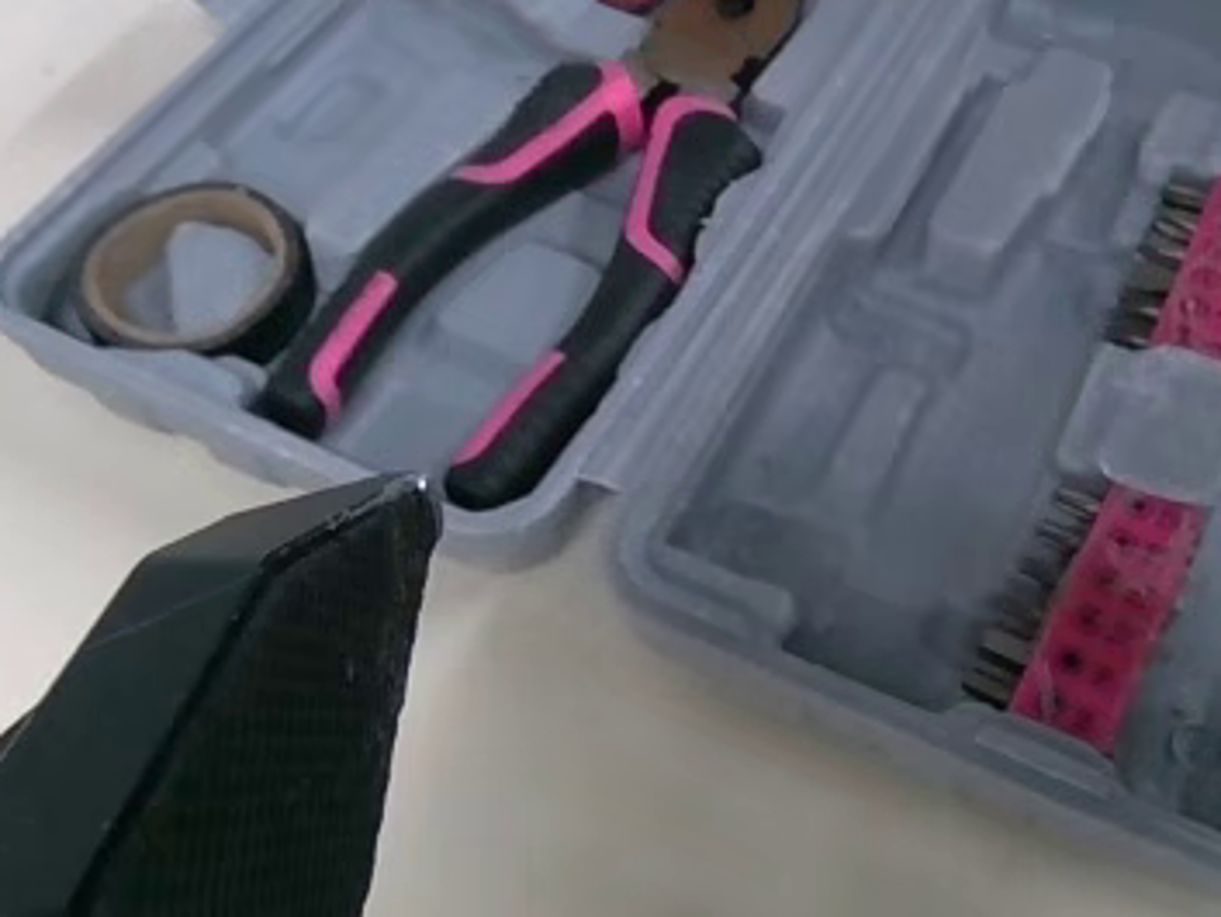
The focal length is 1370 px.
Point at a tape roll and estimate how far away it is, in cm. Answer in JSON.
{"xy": [126, 254], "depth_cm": 25.7}
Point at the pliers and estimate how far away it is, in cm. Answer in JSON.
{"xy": [662, 105], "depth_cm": 27.3}
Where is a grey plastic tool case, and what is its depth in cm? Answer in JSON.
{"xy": [856, 416], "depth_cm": 24.3}
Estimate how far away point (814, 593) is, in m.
0.22
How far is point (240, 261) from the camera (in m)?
0.26
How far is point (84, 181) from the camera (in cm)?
25.7
